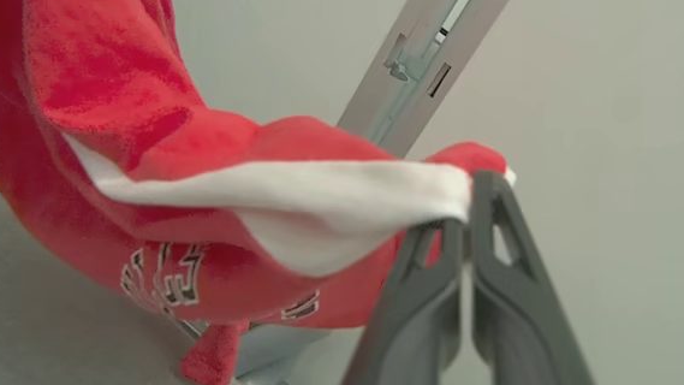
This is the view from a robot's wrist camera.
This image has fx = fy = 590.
Prompt: Camera distance of pixel (203, 379)?
Response: Around 0.289 m.

Prompt: Camera distance of pixel (595, 86)?
Response: Around 0.480 m.

Prompt: Camera distance of pixel (178, 374)?
Response: Around 0.290 m.

Prompt: Camera distance of pixel (574, 182)?
Response: Around 0.510 m.

Prompt: Camera distance of pixel (630, 193)?
Response: Around 0.488 m.

Prompt: Camera distance of pixel (165, 375)?
Response: Around 0.286 m.

